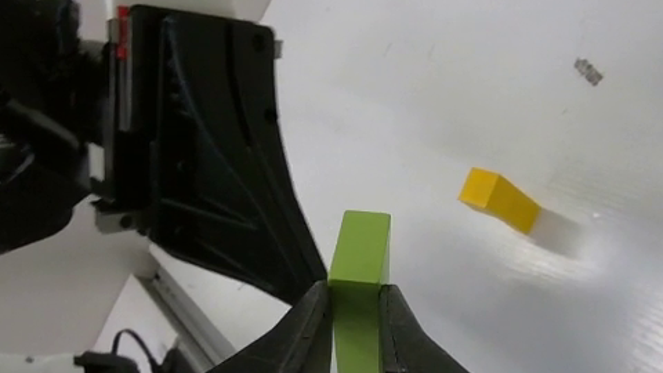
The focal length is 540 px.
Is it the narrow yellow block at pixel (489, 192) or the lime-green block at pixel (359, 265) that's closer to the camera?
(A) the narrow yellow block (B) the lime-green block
(B) the lime-green block

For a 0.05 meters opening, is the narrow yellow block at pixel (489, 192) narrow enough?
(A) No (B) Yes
(B) Yes

